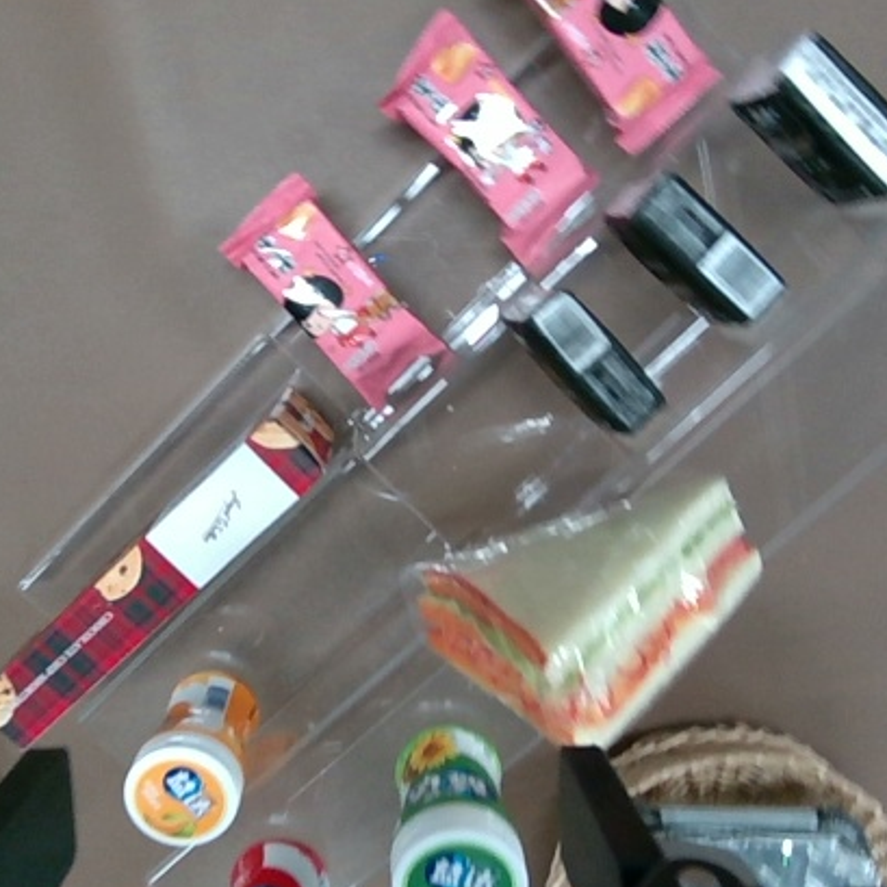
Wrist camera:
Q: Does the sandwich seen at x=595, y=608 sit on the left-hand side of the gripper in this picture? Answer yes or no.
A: No
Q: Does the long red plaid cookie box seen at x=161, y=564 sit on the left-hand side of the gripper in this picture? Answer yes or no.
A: Yes
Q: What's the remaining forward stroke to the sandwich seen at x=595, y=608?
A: That'd be 14.4 cm.
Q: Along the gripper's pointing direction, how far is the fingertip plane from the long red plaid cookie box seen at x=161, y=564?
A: 27.7 cm forward.
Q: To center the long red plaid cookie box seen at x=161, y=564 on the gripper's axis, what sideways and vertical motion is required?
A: Move the gripper 10.3 cm left and 3.3 cm down.
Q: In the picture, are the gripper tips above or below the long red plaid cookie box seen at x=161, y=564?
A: In the picture, the gripper tips are below the long red plaid cookie box seen at x=161, y=564.
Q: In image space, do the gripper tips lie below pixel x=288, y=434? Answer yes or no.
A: Yes.
